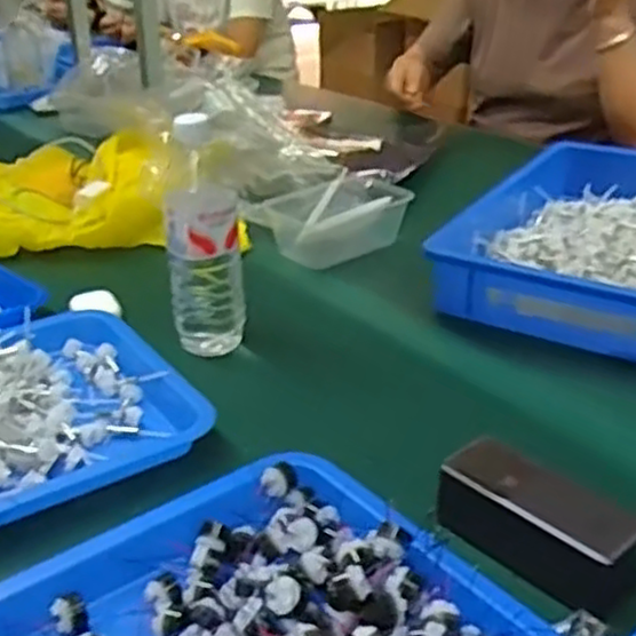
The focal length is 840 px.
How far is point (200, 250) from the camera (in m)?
0.751
